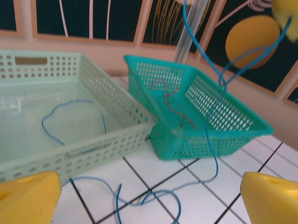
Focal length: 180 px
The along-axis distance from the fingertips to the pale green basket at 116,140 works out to 6.7in.
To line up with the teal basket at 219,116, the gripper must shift right.
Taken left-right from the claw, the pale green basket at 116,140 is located 2.0in left.
